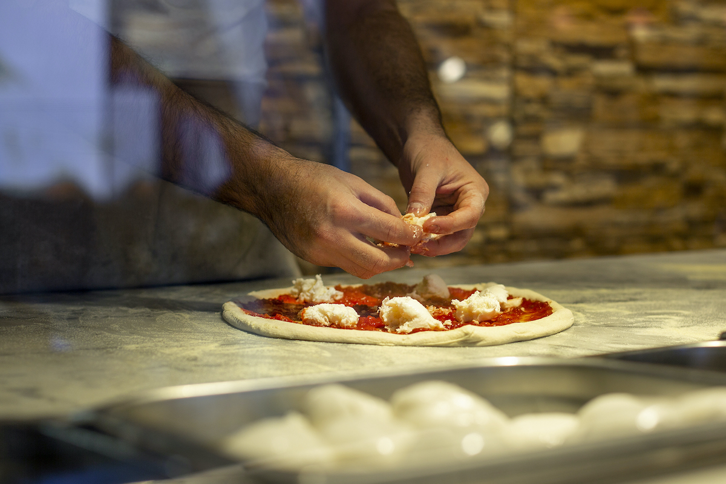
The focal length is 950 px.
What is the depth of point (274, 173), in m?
0.905
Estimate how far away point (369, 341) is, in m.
0.794
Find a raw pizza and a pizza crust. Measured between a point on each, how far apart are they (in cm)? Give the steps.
Raw pizza: pixel (399, 313), depth ~ 81.9 cm
Pizza crust: pixel (411, 339), depth ~ 78.7 cm
Gap across the image ~ 2.1 cm
Depth gap = 81.9 - 78.7 = 3.2 cm
Distance = sqrt(gap across the image**2 + depth gap**2) = sqrt(2.1**2 + 3.2**2) = 3.8 cm
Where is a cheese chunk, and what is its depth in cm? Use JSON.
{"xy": [406, 316], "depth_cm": 81.6}
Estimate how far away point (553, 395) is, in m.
0.564
